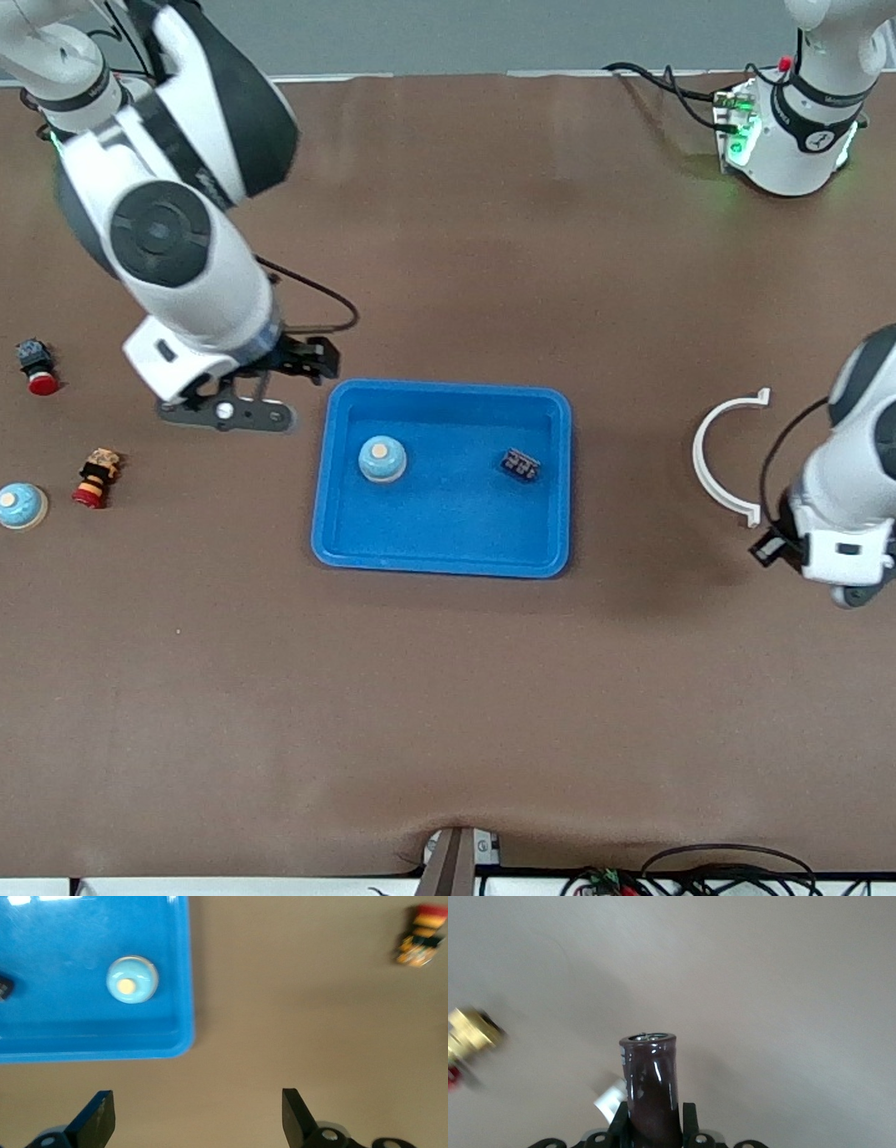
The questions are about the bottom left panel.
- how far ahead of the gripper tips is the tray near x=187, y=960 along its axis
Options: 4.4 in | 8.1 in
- 8.1 in
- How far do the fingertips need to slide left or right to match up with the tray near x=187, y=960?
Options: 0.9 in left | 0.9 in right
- 0.9 in left
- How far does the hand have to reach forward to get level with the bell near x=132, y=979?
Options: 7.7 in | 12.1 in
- 7.7 in
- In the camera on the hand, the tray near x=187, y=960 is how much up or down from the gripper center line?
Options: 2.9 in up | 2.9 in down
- 2.9 in up
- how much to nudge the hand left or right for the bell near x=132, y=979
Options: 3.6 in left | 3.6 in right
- 3.6 in left
